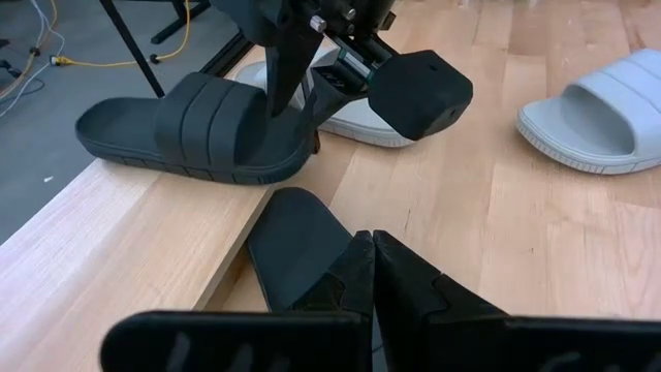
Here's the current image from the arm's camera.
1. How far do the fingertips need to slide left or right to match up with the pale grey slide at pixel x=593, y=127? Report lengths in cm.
right: 23.7 centimetres
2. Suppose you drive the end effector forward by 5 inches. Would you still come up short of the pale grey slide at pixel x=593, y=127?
yes
